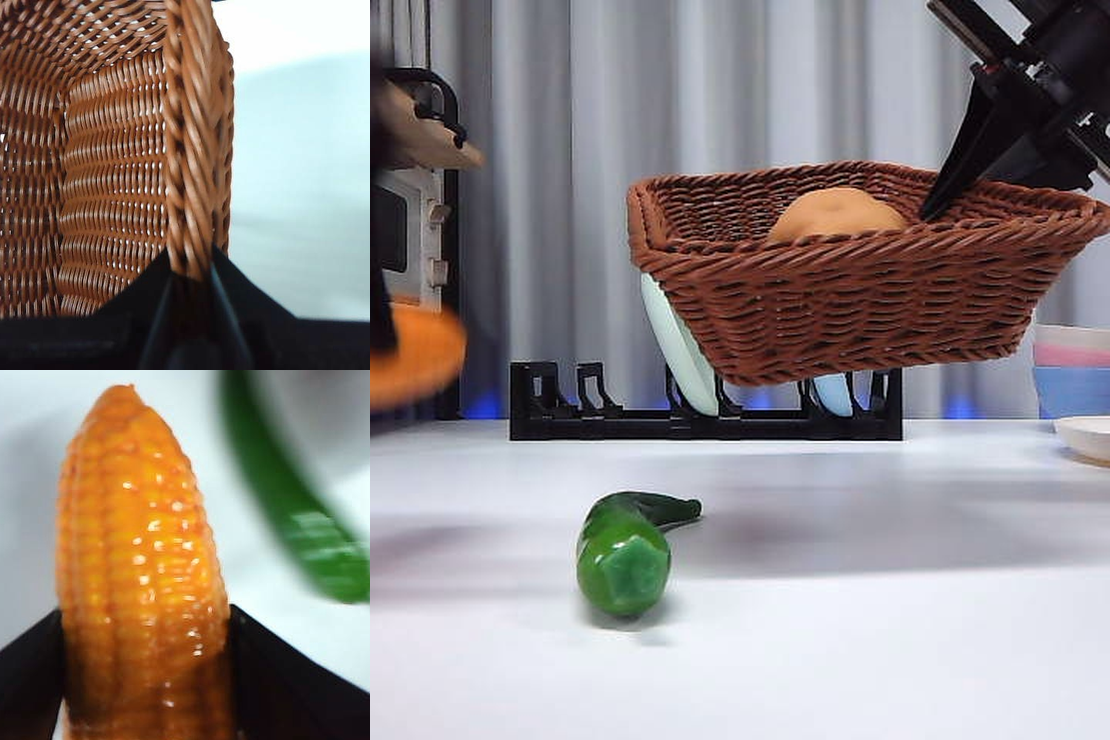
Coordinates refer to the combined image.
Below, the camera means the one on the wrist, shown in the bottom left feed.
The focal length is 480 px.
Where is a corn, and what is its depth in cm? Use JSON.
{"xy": [140, 619], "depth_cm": 10.4}
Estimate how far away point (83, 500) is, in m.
0.113
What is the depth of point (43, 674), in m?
0.103
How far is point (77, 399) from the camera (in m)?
0.222
